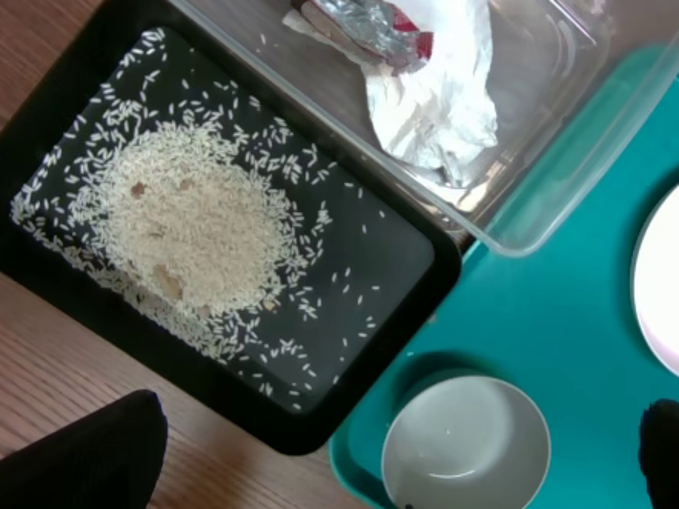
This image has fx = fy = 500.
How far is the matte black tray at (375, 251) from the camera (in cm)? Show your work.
Real size ≈ 29.7 cm
Opposite edges: (29, 95), (382, 371)
Size in the image = sqrt((382 - 29)^2 + (371 - 95)^2) = 448 px
Distance from the camera = focal length * real size / size in the image = 500 * 29.7 / 448 = 33.1 cm
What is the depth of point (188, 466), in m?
0.37
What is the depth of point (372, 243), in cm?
36.1
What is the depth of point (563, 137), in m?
0.35
